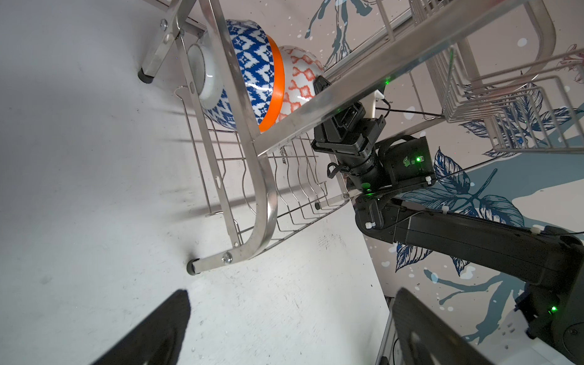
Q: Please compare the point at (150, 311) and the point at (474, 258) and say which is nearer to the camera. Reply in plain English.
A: When the point at (150, 311) and the point at (474, 258) are compared by distance to the camera, the closer is the point at (150, 311).
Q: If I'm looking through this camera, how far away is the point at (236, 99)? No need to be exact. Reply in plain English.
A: The distance between the lens and the point at (236, 99) is 155 mm.
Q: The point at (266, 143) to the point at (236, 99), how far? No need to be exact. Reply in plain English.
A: Measured in 3D, the distance from the point at (266, 143) to the point at (236, 99) is 40 mm.
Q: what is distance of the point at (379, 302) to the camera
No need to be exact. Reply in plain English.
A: In this image, the depth of the point at (379, 302) is roughly 607 mm.
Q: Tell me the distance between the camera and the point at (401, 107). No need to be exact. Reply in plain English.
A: Along the camera's viewing axis, the point at (401, 107) is 626 mm out.
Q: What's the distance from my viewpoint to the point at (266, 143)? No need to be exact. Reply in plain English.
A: Judging by eye, the point at (266, 143) is 149 mm from the camera.
